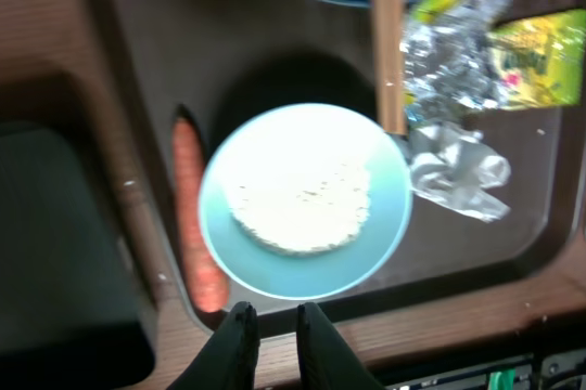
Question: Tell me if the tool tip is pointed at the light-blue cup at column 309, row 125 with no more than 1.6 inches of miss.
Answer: yes

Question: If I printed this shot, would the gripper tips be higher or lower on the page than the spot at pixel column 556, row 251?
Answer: lower

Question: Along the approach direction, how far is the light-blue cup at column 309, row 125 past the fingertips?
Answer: 147 millimeters

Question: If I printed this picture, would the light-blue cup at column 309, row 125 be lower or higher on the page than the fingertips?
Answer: higher

